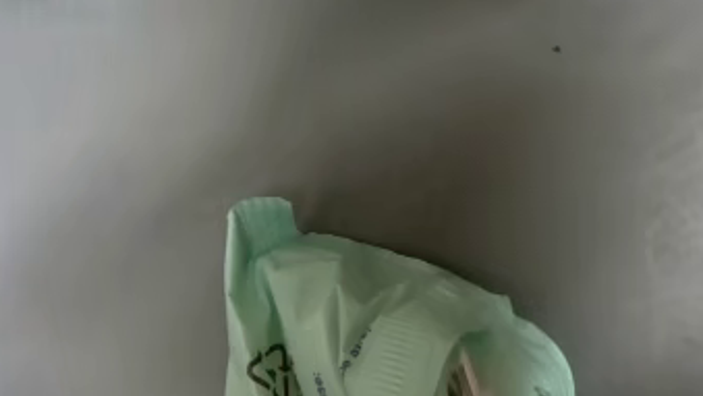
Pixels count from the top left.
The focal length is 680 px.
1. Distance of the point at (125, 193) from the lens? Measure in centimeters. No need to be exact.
Around 13 cm
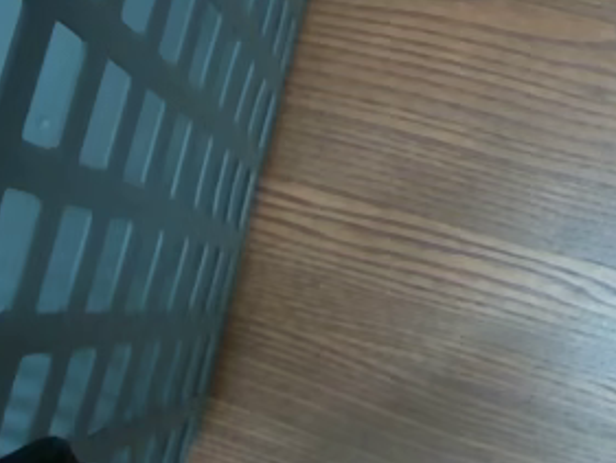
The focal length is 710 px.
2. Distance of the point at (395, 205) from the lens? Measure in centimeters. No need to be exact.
Around 36 cm
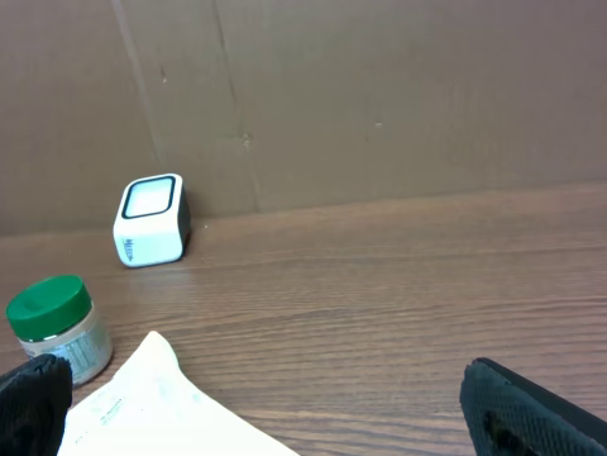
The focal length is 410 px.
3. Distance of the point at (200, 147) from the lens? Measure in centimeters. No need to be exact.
Around 63 cm
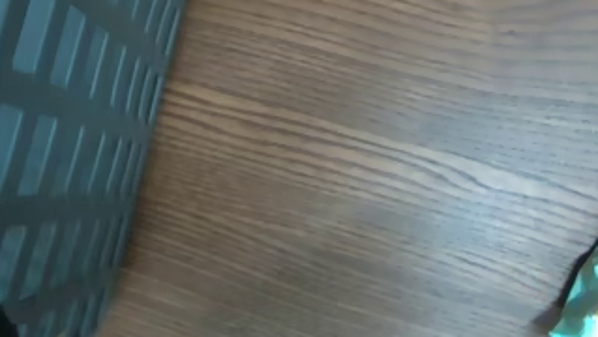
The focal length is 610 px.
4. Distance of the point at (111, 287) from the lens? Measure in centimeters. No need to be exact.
Around 35 cm
